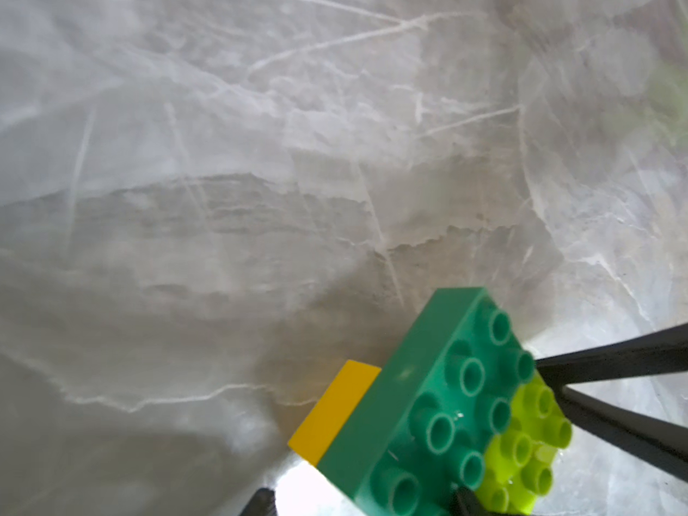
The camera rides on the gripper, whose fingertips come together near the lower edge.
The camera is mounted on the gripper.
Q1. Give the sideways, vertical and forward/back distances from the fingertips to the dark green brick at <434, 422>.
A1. Right 1.8 cm, up 2.5 cm, forward 0.4 cm

